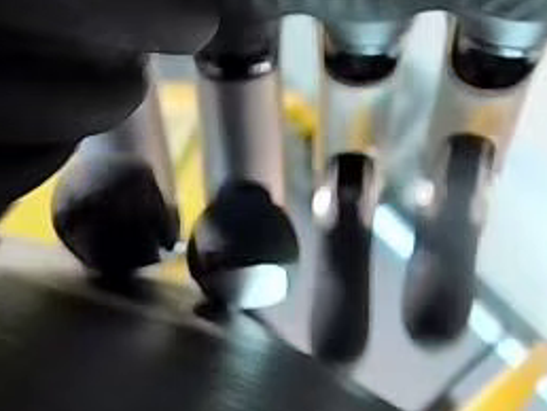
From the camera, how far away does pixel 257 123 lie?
0.461 feet

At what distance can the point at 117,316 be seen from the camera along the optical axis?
94 mm

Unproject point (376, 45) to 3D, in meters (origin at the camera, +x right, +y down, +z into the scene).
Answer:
(0.021, -0.032, 0.133)

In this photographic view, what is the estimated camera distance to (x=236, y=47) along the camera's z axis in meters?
0.128

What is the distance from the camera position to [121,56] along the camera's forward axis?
0.066 m

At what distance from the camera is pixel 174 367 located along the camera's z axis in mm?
83

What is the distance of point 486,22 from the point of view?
11.1cm

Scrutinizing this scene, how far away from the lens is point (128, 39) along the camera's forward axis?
6.5 cm

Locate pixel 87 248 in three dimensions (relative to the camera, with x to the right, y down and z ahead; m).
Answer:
(-0.037, 0.009, 0.125)

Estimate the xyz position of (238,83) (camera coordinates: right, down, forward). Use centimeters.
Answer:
(-0.7, -2.5, 13.4)

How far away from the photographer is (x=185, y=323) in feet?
0.332

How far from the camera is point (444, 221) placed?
5.61 inches
